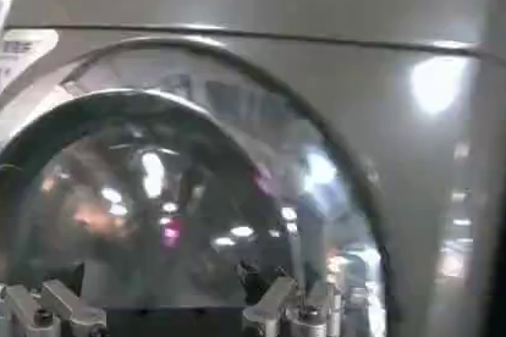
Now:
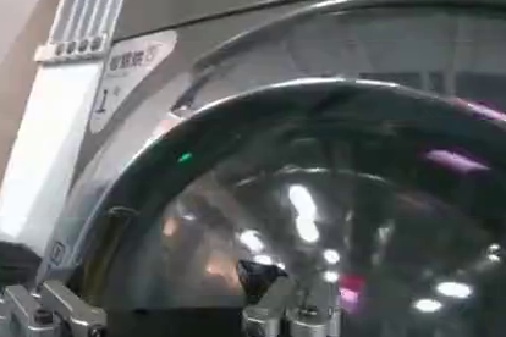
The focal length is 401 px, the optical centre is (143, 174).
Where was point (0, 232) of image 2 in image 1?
out of view
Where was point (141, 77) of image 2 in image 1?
[28, 63]
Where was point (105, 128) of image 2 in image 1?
out of view
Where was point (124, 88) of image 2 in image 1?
[13, 70]
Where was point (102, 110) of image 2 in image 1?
out of view
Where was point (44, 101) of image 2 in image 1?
out of view
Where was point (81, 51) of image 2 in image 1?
out of view
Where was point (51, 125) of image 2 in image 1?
out of view
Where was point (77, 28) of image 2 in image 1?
out of view
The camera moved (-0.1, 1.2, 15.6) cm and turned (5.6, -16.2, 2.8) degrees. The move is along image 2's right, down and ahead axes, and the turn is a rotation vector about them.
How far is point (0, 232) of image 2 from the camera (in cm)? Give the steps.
Same point in image 1: out of view, so can't triangulate
Estimated depth ≈ 186.8 cm
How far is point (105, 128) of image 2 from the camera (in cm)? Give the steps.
Same point in image 1: out of view, so can't triangulate
Estimated depth ≈ 46.8 cm
